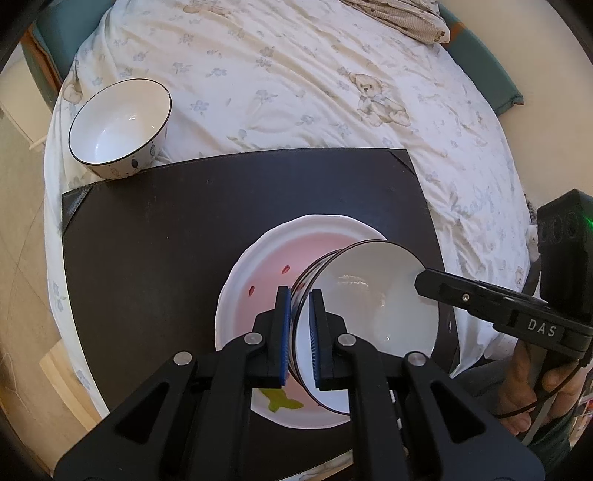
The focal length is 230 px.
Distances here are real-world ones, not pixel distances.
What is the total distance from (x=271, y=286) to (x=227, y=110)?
212 millimetres

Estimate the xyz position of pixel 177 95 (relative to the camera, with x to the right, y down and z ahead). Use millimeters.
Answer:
(-151, -178, 214)

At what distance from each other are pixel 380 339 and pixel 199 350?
0.512 feet

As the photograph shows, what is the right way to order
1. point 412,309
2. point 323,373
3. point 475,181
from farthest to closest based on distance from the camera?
point 475,181
point 412,309
point 323,373

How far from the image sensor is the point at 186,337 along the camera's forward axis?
0.577 feet

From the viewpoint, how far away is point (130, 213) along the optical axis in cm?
17.7

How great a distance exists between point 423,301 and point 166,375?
0.16 m

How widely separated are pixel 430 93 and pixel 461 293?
553 mm

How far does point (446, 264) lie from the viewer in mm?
314

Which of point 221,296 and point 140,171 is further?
point 140,171

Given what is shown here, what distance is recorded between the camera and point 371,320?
15.9 cm

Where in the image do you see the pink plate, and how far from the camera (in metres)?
[267,259], 0.182 metres

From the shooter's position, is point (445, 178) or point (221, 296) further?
point (445, 178)

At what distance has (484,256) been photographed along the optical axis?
0.34m

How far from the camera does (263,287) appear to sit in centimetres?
18.6

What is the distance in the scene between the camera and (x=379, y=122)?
32.6 centimetres

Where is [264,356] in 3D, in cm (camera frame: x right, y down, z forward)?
(-1.2, 4.3, 7.4)

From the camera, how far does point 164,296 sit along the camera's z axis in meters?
0.18
